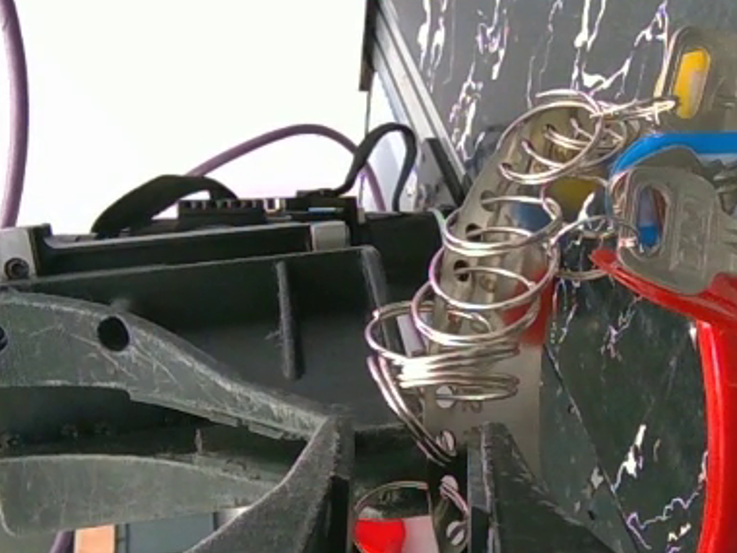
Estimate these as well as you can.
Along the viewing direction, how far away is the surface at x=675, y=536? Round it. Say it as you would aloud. thirty centimetres
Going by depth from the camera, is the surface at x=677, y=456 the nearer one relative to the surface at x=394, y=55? yep
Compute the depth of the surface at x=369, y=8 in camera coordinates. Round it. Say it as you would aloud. seventy-seven centimetres
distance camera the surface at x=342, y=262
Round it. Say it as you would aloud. twenty-one centimetres
